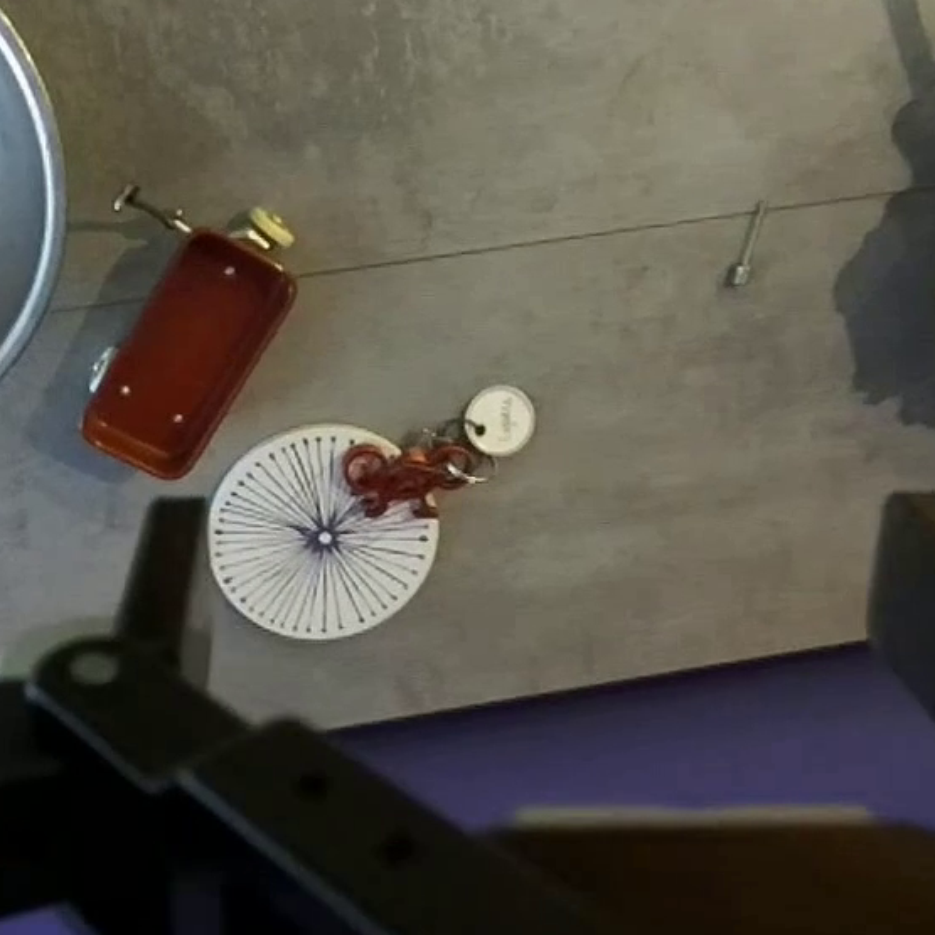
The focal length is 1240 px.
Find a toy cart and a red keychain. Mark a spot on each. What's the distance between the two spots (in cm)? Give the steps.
Toy cart: pixel (189, 354), depth ≈ 49.9 cm
Red keychain: pixel (400, 477), depth ≈ 54.2 cm
Difference across the image ≈ 10.3 cm
Depth difference = 54.2 − 49.9 = 4.3 cm
Distance = √(difference across the image² + depth difference²) = √(10.3² + 4.3²) = 11.2 cm
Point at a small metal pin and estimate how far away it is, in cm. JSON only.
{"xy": [742, 267], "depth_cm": 54.3}
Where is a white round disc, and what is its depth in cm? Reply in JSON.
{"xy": [300, 578], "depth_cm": 56.3}
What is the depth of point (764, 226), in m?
0.54
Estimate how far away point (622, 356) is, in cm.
55.3
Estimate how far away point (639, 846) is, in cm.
9.4
